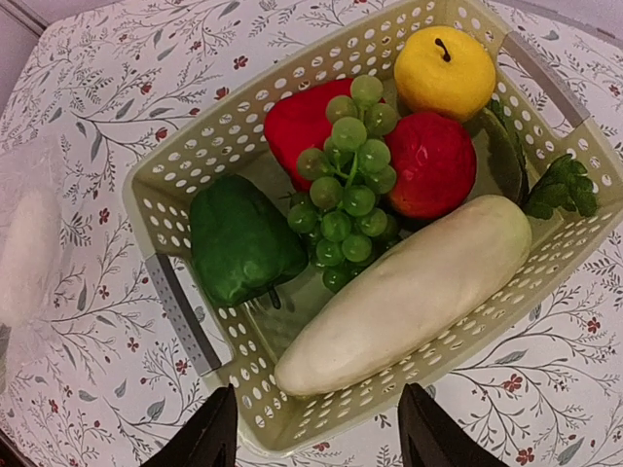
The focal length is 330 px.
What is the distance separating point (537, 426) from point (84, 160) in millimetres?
536

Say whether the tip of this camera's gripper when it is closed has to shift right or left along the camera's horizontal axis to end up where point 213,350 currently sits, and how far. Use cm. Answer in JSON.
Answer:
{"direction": "left", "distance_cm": 6.1}

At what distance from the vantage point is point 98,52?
0.356 meters

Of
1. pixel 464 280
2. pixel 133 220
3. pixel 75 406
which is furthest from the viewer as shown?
pixel 75 406

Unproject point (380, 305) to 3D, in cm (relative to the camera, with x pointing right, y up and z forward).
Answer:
(3.8, -4.2, 18.1)

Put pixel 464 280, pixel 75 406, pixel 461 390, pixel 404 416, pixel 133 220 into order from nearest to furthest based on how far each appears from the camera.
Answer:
pixel 404 416 → pixel 464 280 → pixel 133 220 → pixel 461 390 → pixel 75 406

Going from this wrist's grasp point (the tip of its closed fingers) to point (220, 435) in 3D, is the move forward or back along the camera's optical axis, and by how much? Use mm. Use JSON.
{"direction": "back", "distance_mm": 17}

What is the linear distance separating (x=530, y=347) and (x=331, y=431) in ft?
0.575

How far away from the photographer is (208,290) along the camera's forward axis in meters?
0.199

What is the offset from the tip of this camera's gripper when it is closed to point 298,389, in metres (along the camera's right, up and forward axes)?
(-0.011, -0.047, 0.100)

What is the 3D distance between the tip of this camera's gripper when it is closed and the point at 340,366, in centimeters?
9.5

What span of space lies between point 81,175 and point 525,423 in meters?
0.512

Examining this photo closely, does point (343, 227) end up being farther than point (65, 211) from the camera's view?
No

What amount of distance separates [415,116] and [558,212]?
0.502ft

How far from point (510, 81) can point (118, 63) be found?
43.7cm

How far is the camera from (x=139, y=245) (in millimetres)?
192

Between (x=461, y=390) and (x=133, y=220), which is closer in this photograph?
(x=133, y=220)

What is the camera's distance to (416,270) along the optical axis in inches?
7.11

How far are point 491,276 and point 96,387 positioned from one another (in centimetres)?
37.4

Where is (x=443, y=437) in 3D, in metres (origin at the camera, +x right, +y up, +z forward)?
(0.029, -0.046, 0.061)

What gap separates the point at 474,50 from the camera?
0.623 ft

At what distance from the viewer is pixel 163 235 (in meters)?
0.208

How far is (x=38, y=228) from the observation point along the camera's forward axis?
0.246 m

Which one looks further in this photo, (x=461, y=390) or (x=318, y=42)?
(x=461, y=390)

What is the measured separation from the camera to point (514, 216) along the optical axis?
0.586 ft

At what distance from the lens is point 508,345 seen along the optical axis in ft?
0.722

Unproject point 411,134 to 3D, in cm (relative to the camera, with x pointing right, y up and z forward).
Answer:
(5.9, 5.8, 18.8)
